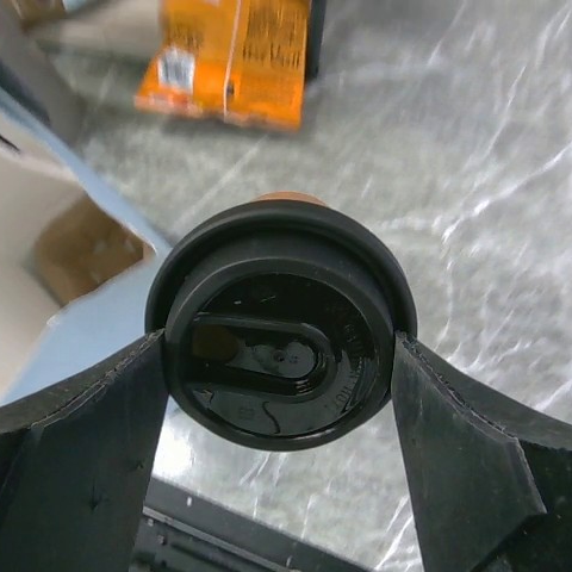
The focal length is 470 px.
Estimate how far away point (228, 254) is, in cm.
13.5
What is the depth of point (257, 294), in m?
0.139
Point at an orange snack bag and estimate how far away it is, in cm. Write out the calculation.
Pixel: (229, 62)
Endpoints: (158, 51), (304, 65)
Apparent size = sqrt((304 - 158)^2 + (65 - 51)^2) = 147 px
Real size ≈ 14.6 cm
Depth = focal length * real size / apparent size = 470 * 14.6 / 147 = 46.7 cm
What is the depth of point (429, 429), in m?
0.106
